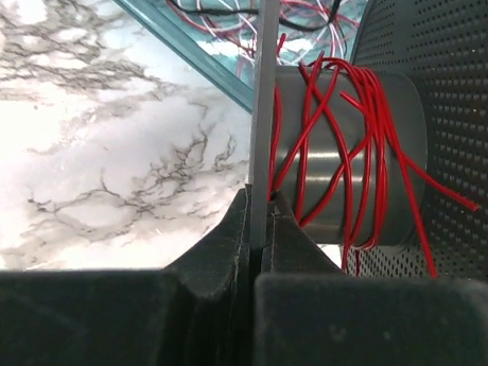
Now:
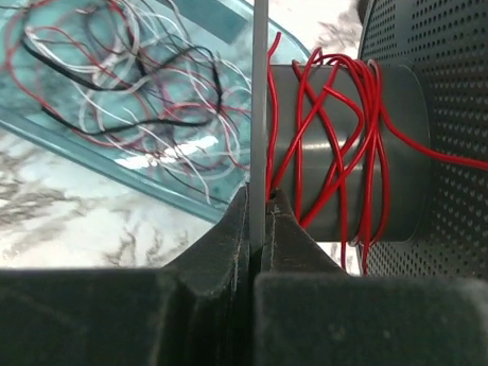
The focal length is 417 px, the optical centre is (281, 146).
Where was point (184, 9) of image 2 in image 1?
out of view
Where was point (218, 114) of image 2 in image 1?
[329, 21]
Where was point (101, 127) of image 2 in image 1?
[198, 6]
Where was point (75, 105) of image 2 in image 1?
out of view
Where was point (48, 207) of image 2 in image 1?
[125, 81]
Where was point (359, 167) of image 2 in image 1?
moved
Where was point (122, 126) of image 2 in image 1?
[221, 10]
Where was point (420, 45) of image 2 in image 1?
moved
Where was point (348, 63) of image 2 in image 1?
moved
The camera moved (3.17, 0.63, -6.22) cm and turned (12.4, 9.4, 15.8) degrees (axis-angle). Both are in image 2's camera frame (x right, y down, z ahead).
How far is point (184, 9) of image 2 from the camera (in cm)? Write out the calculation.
In image 1: out of view, so can't triangulate
Depth ≈ 49.1 cm
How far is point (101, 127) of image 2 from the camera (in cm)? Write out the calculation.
In image 1: (198, 6)
Lens distortion: small
Without the rotation = (198, 6) rotated by (-12.4, -9.4, -15.8) degrees = (106, 133)
Shift in y = 133 - 127 = 6 px, too small to triangulate
Depth ≈ 42.4 cm
